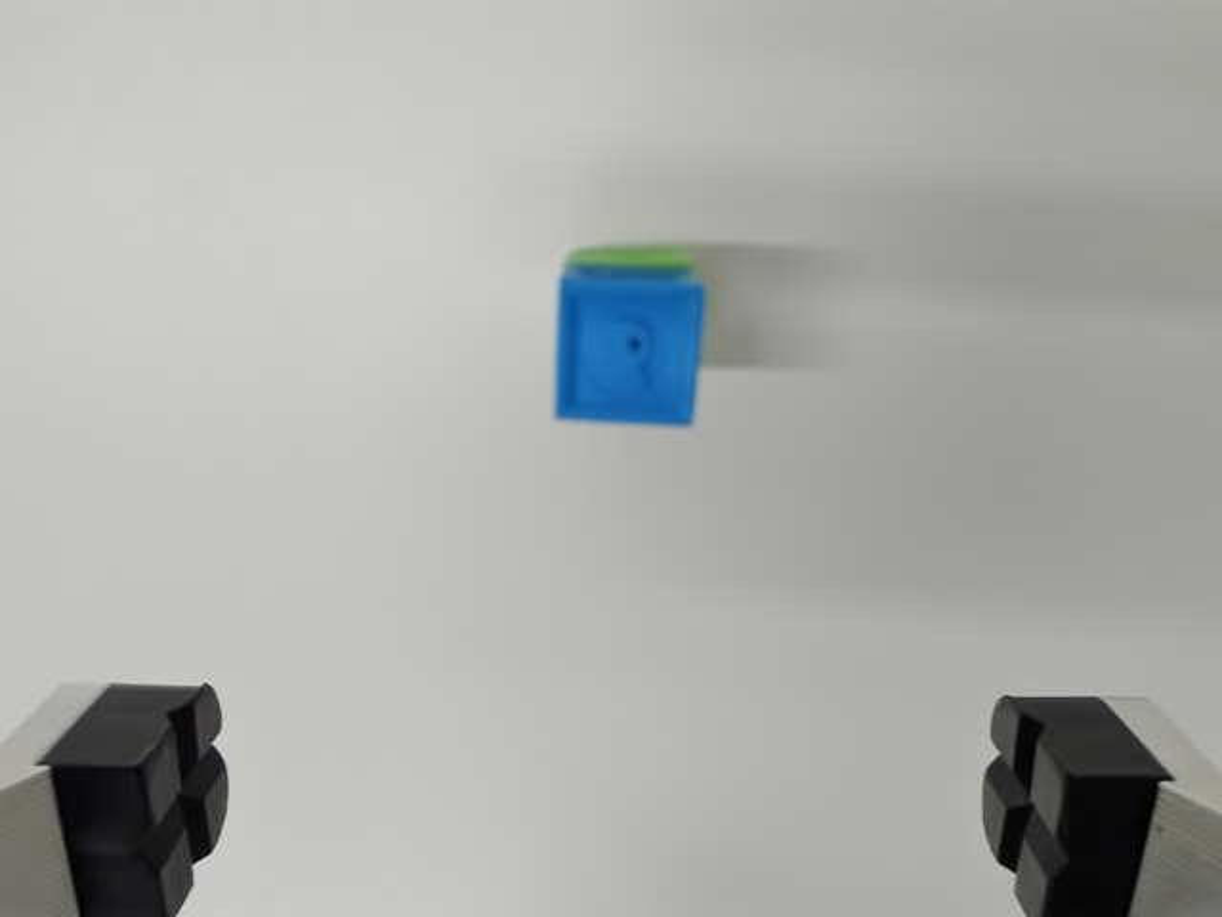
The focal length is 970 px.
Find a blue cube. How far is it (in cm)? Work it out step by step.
Position in the image: (631, 319)
Edge pixels: (558, 342), (699, 348)
Size in pixels = √((699 − 558)² + (348 − 342)²) = 141 px
Physical size ≈ 5.2 cm
Depth = focal length × physical size ÷ size in pixels = 970 × 5.2 ÷ 141 = 35.8 cm
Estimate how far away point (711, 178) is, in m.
0.442
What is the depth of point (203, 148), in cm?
44.2
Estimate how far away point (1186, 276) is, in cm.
45.0
